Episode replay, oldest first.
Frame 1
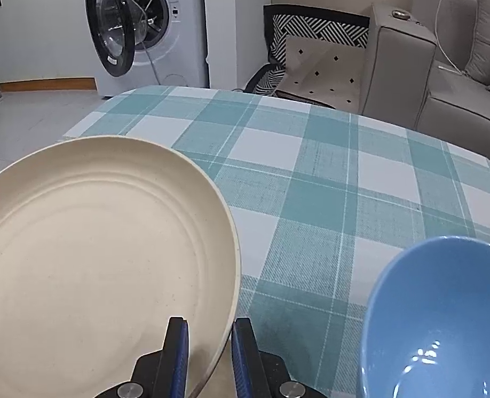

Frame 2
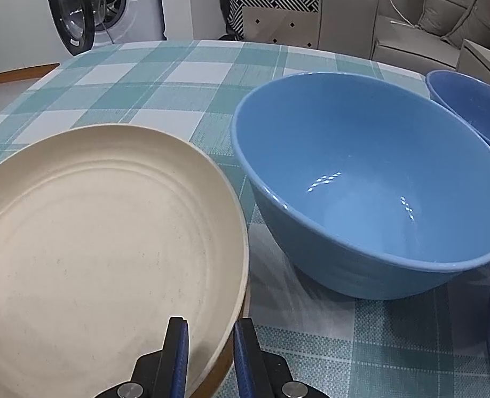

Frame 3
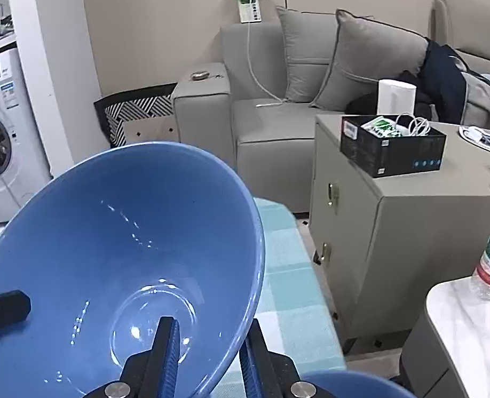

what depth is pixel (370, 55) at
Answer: 1103 mm
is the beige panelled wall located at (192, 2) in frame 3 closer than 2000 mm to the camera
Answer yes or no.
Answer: yes
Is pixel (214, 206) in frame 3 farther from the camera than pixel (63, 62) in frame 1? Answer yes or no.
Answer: no
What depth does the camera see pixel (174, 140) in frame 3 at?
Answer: 1847 mm
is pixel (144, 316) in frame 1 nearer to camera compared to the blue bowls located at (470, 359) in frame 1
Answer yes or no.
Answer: yes
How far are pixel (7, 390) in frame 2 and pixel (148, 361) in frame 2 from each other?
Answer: 108 mm
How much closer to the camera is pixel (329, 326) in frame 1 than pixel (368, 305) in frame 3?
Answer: 391 mm
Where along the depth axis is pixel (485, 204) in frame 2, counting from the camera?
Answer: 158 mm
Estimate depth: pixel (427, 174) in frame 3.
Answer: 549 mm
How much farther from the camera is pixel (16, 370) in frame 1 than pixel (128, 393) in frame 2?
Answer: 57 mm
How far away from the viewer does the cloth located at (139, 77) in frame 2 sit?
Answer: 425 mm
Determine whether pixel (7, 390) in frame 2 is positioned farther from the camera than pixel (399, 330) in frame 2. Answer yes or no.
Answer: no
